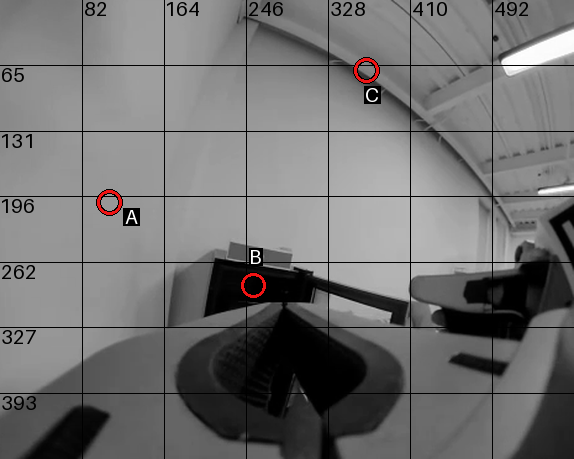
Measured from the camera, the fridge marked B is 69.5 centimetres away.
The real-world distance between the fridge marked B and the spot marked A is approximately 56.2 centimetres.
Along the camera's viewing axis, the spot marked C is 134.6 centimetres out.
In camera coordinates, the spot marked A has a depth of 41.6 centimetres.
